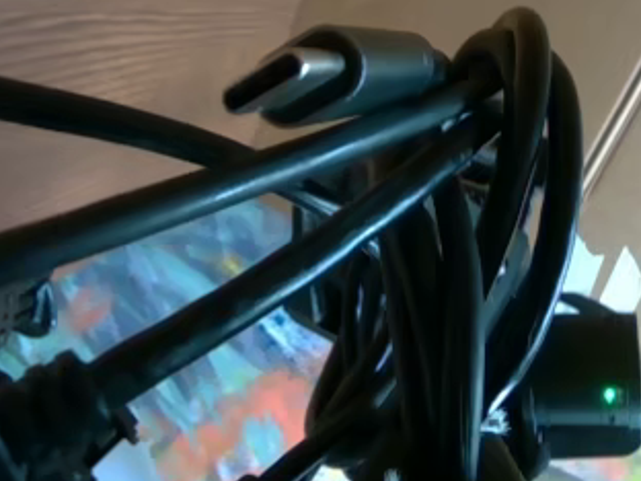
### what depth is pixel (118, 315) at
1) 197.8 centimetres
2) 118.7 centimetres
2

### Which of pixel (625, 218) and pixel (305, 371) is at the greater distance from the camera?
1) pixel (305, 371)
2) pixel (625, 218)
1

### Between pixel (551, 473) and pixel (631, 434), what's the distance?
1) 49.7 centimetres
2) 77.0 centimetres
2

